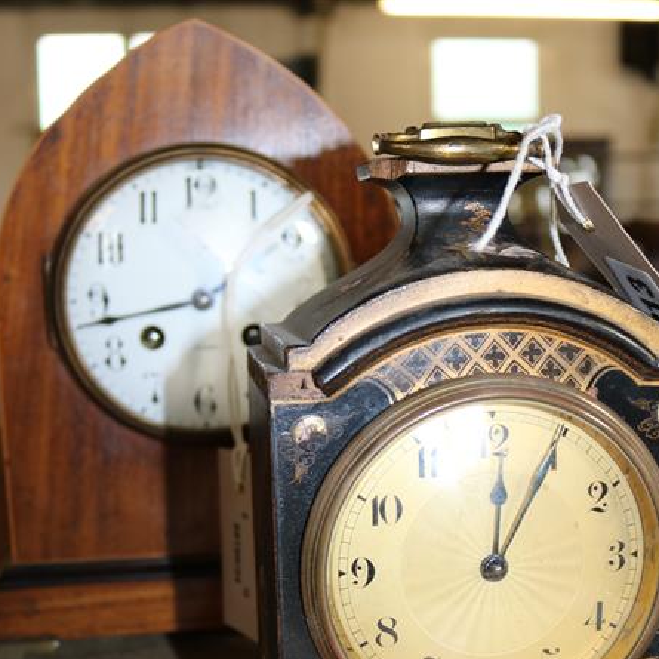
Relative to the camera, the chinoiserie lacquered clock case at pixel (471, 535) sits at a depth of 0.537 metres.
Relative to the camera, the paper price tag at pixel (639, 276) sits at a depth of 0.568 metres.
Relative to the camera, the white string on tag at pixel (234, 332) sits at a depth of 0.705 metres.
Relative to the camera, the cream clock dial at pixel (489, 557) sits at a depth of 0.538 metres.
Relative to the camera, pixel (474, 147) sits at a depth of 0.531 metres.
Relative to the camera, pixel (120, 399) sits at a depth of 0.709 metres.
